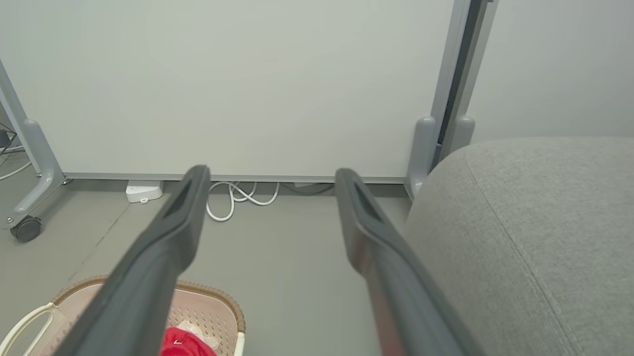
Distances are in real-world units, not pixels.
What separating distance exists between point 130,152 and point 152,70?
0.796 feet

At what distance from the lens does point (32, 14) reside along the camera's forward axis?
1.813ft

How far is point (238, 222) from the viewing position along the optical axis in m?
0.77

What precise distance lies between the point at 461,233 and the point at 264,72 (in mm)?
474

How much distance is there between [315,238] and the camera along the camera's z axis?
0.74 metres

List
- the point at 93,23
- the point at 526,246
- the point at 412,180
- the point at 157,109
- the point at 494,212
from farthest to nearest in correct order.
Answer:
the point at 412,180
the point at 157,109
the point at 93,23
the point at 494,212
the point at 526,246

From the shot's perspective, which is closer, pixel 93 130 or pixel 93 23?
pixel 93 23

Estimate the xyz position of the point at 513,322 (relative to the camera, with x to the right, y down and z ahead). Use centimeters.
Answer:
(14.7, 10.9, 26.1)

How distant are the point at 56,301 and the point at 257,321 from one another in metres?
0.32

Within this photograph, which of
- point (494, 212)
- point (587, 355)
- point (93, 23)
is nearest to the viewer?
point (587, 355)

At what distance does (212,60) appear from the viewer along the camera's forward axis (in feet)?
2.04

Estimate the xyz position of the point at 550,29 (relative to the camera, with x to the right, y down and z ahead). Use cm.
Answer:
(41.9, -26.8, 60.0)

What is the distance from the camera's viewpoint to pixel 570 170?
0.35 m

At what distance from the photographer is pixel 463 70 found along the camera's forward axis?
2.123 ft

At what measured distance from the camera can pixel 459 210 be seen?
0.37 m

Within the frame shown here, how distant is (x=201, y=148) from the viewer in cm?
74.9

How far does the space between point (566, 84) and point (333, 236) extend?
0.56 meters

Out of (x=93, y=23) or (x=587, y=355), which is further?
(x=93, y=23)

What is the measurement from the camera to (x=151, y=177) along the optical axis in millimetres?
800

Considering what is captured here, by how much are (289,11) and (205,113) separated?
0.943ft

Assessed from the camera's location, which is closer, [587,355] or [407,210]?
[587,355]

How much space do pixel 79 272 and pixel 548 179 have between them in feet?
2.70

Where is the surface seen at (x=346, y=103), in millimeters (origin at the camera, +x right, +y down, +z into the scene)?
(60, -158, 685)
